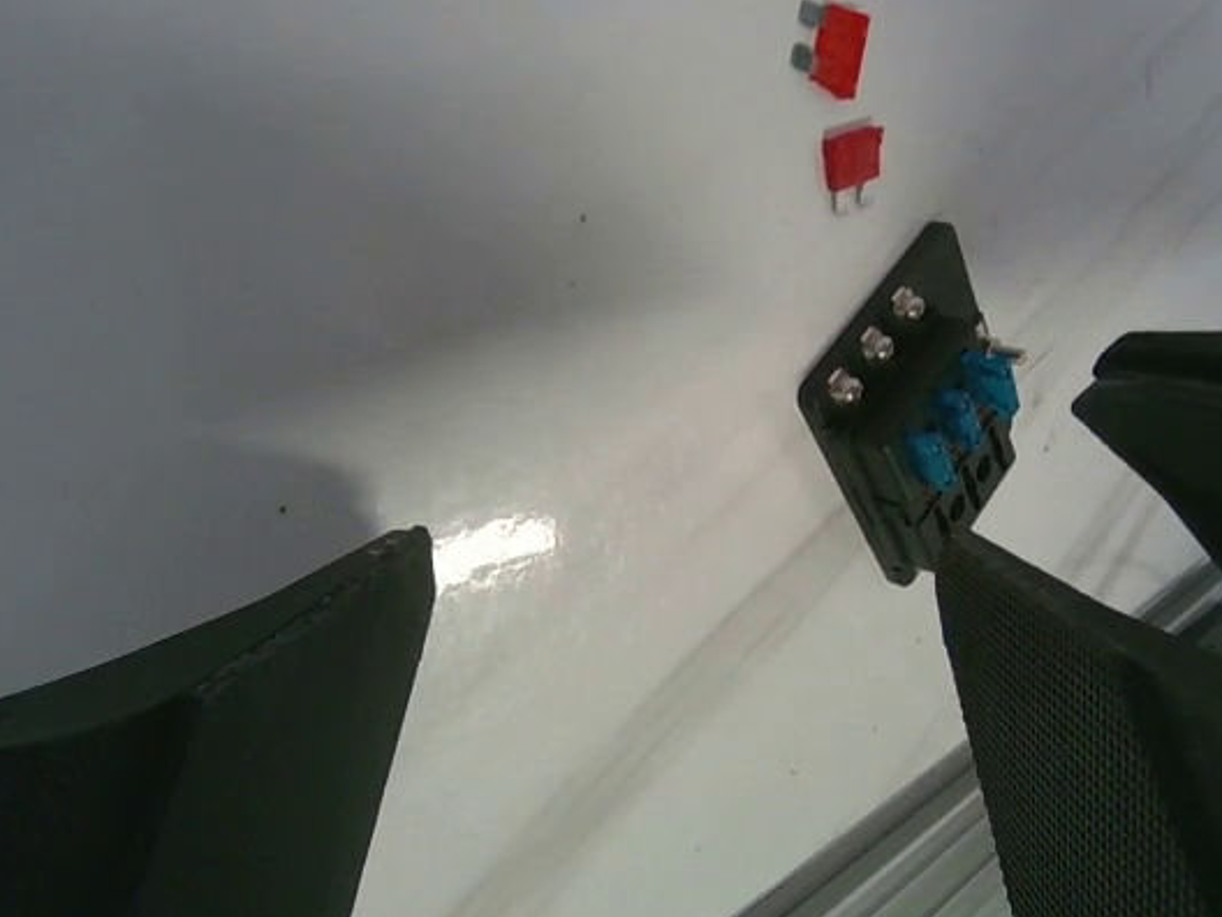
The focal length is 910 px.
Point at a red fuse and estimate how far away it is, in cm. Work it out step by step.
Position in the image: (834, 61)
Opposite edges: (823, 86), (836, 4)
Size in pixels = √((836 − 823)² + (86 − 4)²) = 83 px
Real size ≈ 1.8 cm
Distance from the camera = focal length × real size ÷ size in pixels = 910 × 1.8 ÷ 83 = 19.7 cm
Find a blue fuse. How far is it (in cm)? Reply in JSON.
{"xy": [931, 461], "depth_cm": 22.8}
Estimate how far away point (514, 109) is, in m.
0.156
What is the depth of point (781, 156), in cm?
20.2
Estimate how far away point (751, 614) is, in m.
0.232
